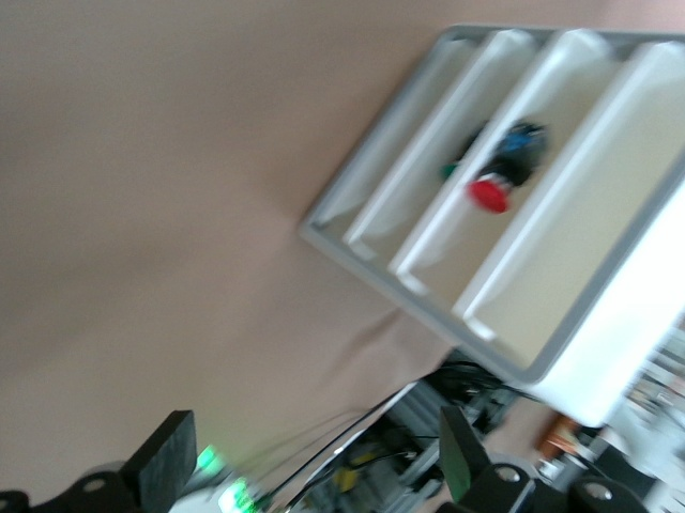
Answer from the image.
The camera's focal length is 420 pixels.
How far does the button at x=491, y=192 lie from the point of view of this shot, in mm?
That's 346 millimeters.
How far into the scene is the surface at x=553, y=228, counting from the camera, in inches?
The surface at x=553, y=228 sits about 12.5 inches away.
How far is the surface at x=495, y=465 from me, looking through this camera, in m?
The depth is 0.109 meters.
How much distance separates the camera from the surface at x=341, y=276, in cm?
Roughly 54.4 centimeters from the viewpoint.
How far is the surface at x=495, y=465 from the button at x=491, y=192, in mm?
Approximately 274 millimeters.
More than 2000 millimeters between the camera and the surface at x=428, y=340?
No
